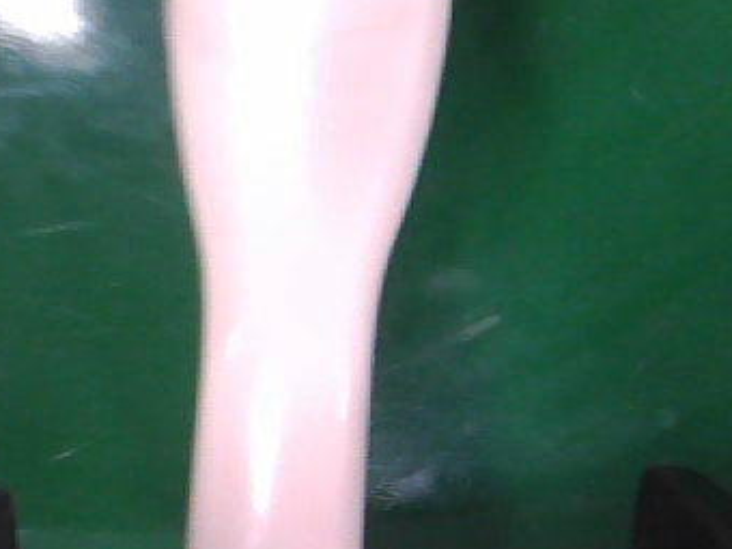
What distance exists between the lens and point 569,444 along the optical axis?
0.22 m

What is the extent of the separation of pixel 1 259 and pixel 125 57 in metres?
0.05

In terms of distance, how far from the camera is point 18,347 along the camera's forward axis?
20.9 centimetres

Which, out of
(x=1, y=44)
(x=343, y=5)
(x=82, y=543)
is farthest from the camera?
(x=82, y=543)

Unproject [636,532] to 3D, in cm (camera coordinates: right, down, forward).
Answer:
(4.8, 4.6, 18.9)

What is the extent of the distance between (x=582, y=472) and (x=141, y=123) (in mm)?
115

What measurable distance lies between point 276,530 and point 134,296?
0.07m

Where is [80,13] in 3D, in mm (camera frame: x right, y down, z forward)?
(-53, -48, 195)

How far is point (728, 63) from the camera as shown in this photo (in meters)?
0.21

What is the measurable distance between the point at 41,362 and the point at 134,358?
0.061 feet

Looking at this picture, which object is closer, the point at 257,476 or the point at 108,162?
the point at 257,476

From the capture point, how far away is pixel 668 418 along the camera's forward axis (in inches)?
8.76

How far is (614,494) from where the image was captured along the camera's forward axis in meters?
0.23

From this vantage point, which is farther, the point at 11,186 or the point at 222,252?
the point at 11,186

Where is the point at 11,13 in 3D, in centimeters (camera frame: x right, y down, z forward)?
(-6.5, -4.8, 19.4)

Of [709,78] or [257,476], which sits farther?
[709,78]

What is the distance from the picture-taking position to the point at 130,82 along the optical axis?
199mm

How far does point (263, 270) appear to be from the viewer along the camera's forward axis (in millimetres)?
149

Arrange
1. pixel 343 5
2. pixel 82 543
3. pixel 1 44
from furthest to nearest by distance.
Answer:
pixel 82 543, pixel 1 44, pixel 343 5

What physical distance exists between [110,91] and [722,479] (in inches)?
5.80

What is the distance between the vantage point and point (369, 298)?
153 mm

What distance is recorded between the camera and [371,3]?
0.465 feet
